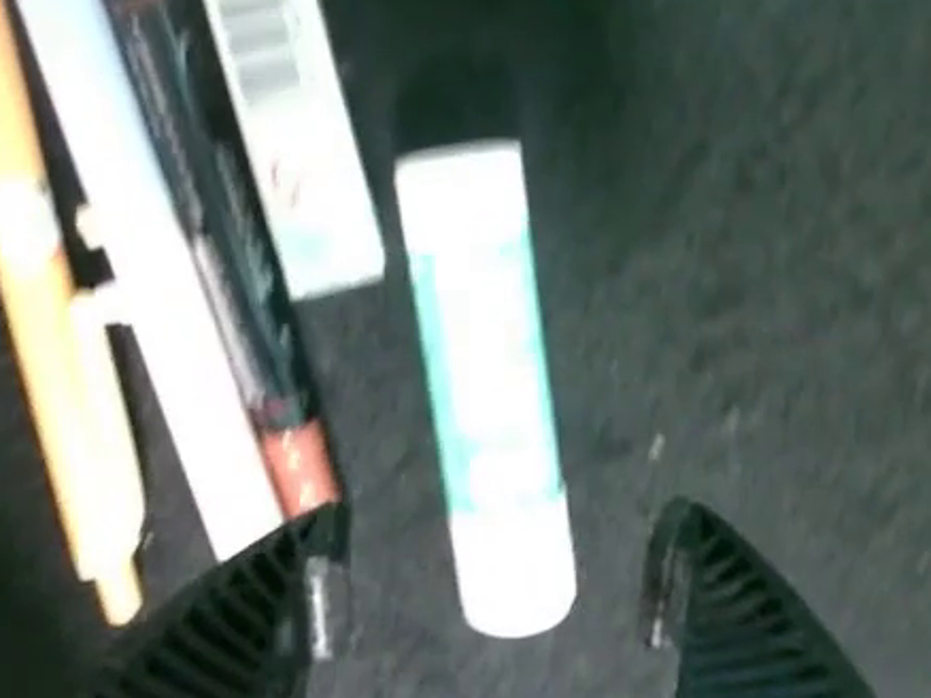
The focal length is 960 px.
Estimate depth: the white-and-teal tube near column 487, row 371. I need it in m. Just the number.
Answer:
0.16
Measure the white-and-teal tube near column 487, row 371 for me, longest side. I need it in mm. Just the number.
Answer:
93
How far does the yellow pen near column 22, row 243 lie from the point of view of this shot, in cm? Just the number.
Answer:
16
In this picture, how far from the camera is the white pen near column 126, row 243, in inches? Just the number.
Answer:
6
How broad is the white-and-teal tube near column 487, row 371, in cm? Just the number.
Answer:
2
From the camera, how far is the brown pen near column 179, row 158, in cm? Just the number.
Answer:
16
